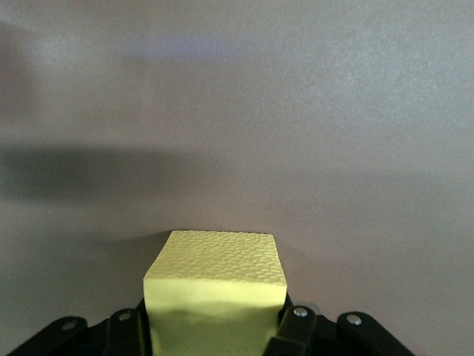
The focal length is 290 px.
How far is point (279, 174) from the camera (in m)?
0.17
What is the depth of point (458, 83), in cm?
15.9
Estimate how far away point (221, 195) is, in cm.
17.0
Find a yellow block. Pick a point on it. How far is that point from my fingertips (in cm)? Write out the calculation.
Where the fingertips would meet: pixel (219, 283), depth ≈ 16.4 cm
Yellow block: pixel (215, 285), depth ≈ 11.3 cm
Ahead = object depth − fingertip depth = 11.3 − 16.4 = -5.1 cm
Right of the fingertips ≈ 0.2 cm
Down from the fingertips ≈ -1.8 cm
Distance = √(ahead² + right² + down²) = √((-5.1)² + 0.2² + (-1.8)²) = 5.4 cm
